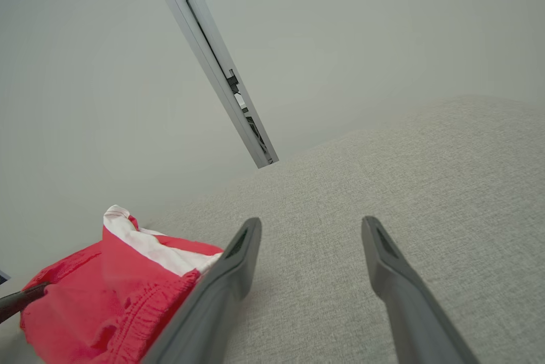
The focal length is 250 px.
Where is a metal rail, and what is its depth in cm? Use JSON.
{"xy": [222, 85], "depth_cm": 58.1}
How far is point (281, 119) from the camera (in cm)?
64.0
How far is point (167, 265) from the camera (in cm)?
20.3
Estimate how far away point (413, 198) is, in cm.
22.6
